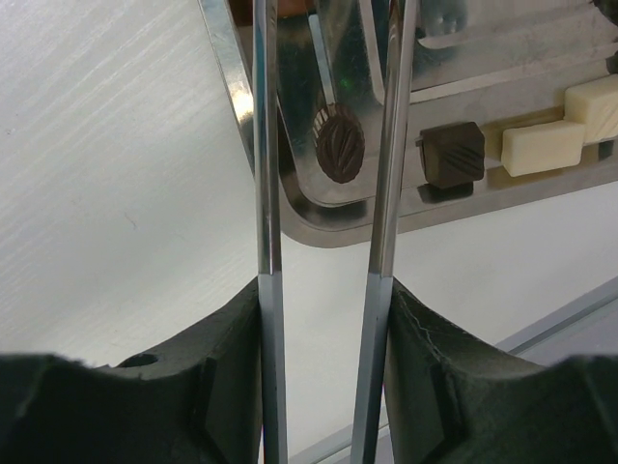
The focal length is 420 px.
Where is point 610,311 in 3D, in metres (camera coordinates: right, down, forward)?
(0.228, 0.060, 0.302)

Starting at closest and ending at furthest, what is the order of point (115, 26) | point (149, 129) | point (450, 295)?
point (115, 26) → point (149, 129) → point (450, 295)

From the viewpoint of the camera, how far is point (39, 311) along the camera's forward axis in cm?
23.7

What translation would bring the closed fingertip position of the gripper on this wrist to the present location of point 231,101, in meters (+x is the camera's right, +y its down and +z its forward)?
(-0.039, -0.074, 0.033)

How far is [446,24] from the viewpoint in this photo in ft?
0.59

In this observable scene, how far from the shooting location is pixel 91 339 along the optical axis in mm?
249

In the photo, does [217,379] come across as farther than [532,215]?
No

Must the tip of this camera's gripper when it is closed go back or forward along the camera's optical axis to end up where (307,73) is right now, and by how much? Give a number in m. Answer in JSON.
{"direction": "forward", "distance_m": 0.037}

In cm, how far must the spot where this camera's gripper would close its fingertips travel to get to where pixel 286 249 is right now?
8.3

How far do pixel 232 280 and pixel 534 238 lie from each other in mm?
178

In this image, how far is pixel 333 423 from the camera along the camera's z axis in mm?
305

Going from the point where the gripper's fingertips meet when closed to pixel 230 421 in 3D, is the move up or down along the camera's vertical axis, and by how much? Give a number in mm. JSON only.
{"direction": "down", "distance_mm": 17}

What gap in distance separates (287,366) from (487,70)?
0.21 metres

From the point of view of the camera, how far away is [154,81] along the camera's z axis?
0.18m

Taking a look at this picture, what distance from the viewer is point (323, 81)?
18.9 cm

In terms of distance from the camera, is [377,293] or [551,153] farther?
[551,153]

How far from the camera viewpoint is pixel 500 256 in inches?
9.60

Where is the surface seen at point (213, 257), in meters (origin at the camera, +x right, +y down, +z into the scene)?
(-0.051, 0.014, 0.229)

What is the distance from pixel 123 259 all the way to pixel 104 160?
5.4 centimetres

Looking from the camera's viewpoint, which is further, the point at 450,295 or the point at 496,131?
the point at 450,295

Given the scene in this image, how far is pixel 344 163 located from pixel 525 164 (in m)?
0.09

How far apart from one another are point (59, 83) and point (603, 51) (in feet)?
0.81

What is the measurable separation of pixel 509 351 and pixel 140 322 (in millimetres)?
260

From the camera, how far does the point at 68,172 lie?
20.1 centimetres

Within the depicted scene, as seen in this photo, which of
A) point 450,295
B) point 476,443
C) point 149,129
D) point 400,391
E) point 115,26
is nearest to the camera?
point 476,443

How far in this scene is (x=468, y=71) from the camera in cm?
19.1

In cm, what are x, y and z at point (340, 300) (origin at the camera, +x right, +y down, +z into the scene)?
(1.9, 4.1, 24.9)
